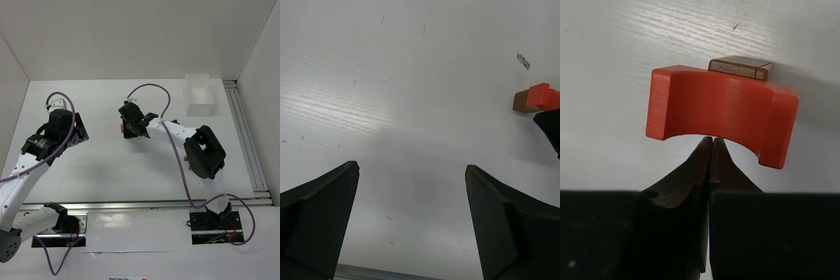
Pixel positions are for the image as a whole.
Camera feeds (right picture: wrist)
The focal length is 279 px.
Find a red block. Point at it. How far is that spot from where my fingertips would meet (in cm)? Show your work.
Where the fingertips would meet: at (712, 143), depth ~ 14.9 cm
Red block: at (718, 107), depth ~ 12.0 cm
Ahead = object depth - fingertip depth = 12.0 - 14.9 = -2.9 cm
Right of the fingertips ~ 0.3 cm
Down from the fingertips ~ -2.0 cm
Total distance = sqrt(ahead**2 + right**2 + down**2) = sqrt((-2.9)**2 + 0.3**2 + (-2.0)**2) = 3.5 cm
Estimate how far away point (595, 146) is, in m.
0.23
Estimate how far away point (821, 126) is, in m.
0.19
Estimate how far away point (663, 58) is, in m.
0.20
